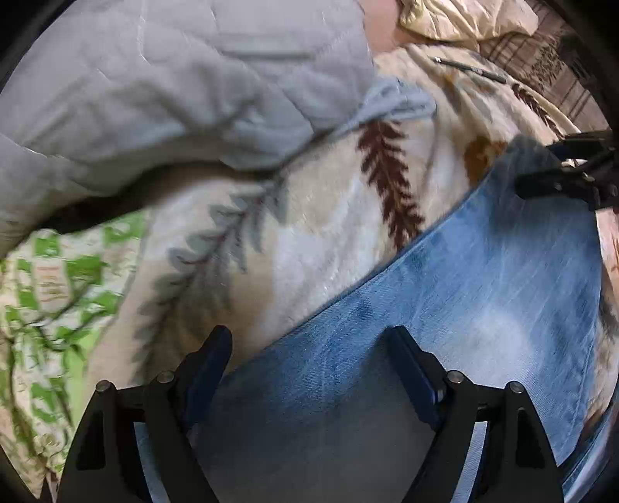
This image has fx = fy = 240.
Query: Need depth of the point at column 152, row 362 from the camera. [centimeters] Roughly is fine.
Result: It's 12 cm away.
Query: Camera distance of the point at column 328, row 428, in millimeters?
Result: It's about 102 mm away.
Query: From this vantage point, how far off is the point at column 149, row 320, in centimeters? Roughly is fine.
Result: Looks like 13 cm.
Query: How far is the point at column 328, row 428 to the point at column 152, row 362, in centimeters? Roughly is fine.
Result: My estimate is 12 cm.
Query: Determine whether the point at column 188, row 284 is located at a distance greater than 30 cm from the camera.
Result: No
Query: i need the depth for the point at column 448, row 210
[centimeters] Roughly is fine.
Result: I'd say 13 cm.
